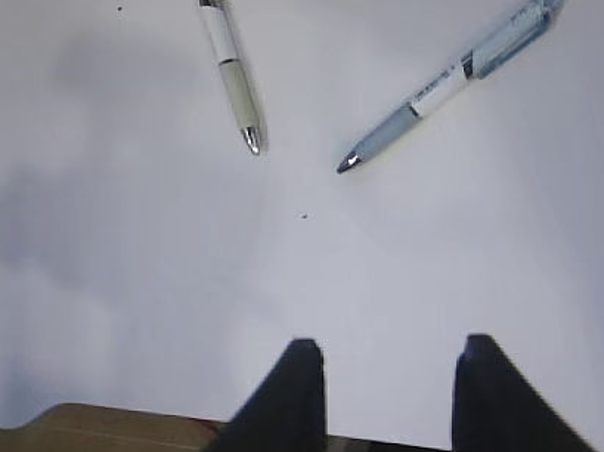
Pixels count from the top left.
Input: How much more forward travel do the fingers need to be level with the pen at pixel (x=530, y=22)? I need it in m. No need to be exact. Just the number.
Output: 0.25
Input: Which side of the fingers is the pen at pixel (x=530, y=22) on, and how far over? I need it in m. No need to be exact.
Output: 0.07 right
